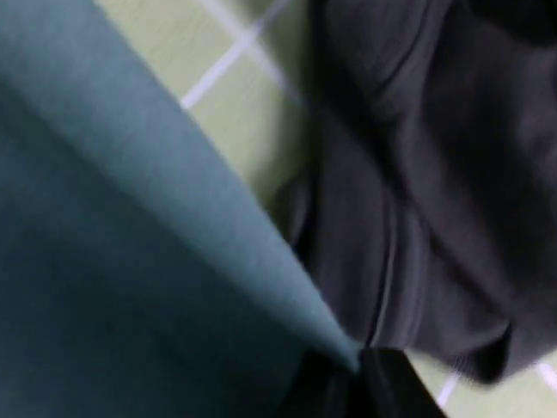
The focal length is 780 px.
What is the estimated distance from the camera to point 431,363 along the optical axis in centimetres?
18.9

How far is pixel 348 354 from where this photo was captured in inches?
4.33

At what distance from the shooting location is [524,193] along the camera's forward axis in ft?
0.57

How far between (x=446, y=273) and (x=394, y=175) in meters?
0.03

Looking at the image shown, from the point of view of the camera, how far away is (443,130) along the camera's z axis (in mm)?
180

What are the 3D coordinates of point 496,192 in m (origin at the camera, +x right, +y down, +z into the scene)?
(0.050, -0.004, 0.176)

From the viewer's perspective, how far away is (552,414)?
0.20m

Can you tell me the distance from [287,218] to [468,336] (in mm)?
52

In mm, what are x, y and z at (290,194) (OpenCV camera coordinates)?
(3, -3, 175)

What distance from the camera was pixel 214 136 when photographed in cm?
17.1

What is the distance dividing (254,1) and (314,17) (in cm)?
1.5

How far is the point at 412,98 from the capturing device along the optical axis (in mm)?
176

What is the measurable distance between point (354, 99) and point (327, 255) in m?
0.04

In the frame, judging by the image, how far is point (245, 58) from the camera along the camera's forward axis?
177 millimetres

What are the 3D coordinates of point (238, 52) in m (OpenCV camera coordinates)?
(-0.009, -0.035, 0.176)

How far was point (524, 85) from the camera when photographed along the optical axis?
0.17 meters

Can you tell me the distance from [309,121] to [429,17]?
1.41 inches
